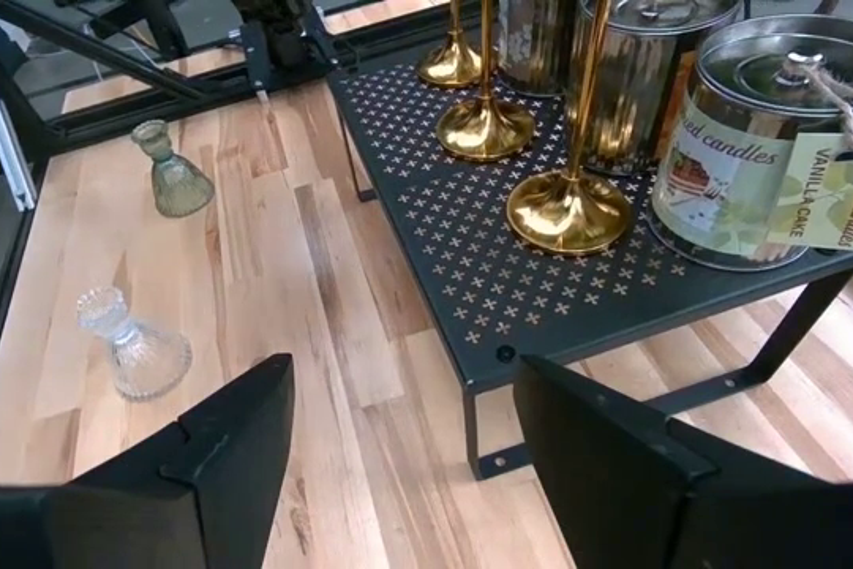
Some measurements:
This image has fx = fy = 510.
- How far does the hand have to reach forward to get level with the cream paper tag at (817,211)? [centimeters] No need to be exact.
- 11cm
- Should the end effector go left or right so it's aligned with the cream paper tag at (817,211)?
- right
